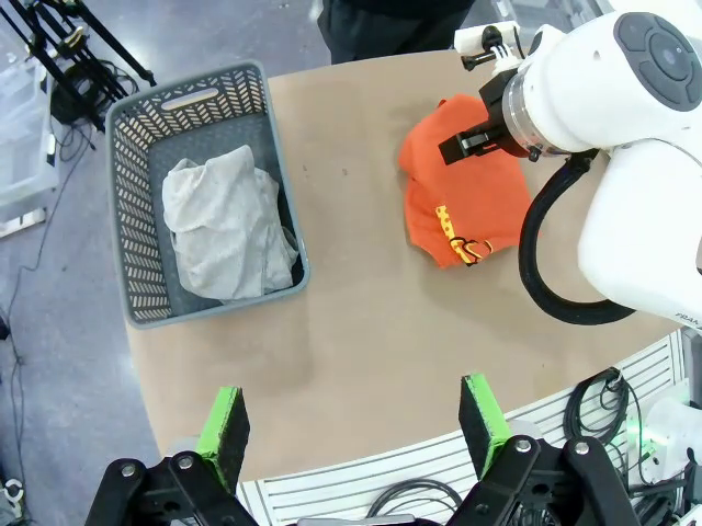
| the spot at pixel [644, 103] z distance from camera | 174 millimeters. |
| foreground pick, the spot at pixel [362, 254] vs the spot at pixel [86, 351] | The spot at pixel [362, 254]. |
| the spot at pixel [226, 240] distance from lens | 439 millimeters. |
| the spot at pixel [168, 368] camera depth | 522 millimeters. |
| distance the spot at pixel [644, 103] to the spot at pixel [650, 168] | 46 millimeters. |
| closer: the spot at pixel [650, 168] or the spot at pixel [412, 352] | The spot at pixel [650, 168]. |
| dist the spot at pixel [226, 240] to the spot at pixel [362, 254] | 198 millimeters. |
